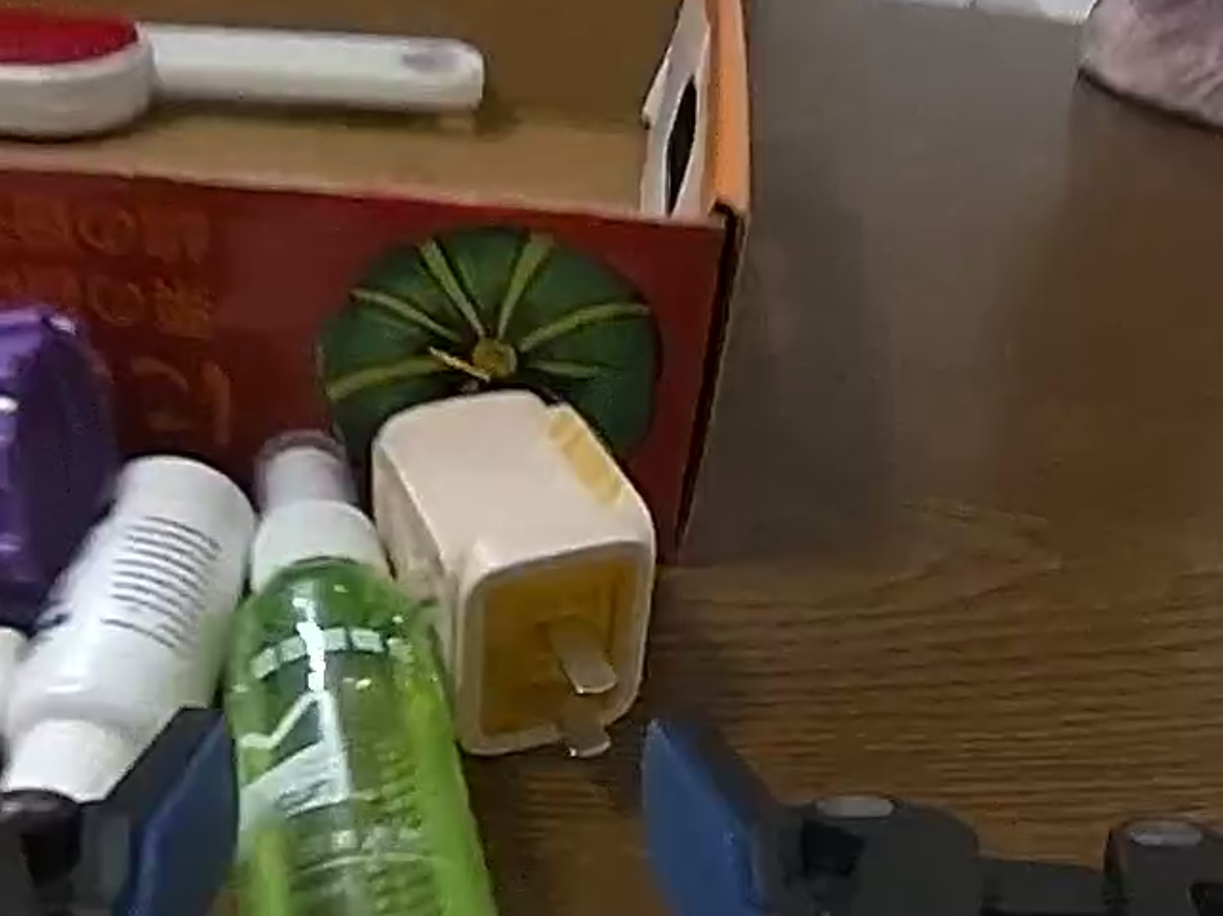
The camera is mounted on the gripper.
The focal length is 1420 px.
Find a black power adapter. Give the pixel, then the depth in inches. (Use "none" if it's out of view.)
none
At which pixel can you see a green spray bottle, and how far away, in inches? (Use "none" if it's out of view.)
(372, 842), 6.4 inches
